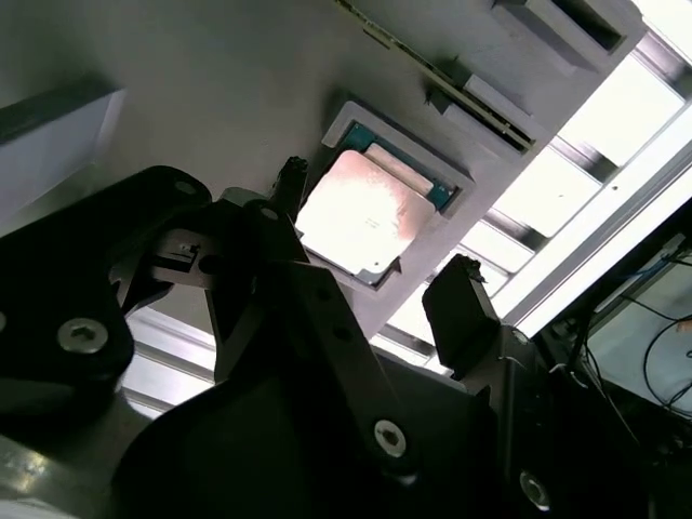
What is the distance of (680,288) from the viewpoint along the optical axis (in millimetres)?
1078

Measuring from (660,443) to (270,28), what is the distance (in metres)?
2.001

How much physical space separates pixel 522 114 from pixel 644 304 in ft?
4.017

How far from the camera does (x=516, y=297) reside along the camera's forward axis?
213 millimetres

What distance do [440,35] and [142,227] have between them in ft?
0.374

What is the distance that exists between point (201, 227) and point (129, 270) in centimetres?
1.9

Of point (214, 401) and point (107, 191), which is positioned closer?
point (214, 401)

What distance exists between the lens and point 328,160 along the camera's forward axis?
0.164 m

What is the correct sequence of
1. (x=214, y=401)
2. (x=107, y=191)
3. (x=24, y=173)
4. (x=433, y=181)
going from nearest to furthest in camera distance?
(x=214, y=401)
(x=107, y=191)
(x=24, y=173)
(x=433, y=181)

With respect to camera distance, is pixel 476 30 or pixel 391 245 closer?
pixel 476 30

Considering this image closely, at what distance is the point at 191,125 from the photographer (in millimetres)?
158

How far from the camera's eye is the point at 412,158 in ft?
0.510

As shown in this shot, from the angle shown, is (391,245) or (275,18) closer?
(275,18)

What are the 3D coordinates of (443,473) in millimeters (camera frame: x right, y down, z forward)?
(16, 34, 67)

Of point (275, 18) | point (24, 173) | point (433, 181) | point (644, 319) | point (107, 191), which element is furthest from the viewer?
point (644, 319)

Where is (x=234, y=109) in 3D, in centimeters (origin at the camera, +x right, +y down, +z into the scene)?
(-4.0, -5.4, 15.5)

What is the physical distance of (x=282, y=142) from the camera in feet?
0.530

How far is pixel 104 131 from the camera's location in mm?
156

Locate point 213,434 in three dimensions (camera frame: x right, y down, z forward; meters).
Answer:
(-0.019, 0.025, 0.060)

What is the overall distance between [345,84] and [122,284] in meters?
0.104

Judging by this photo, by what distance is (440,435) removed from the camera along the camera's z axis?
7.5cm

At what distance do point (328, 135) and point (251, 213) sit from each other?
0.054m

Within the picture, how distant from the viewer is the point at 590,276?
8.07 inches
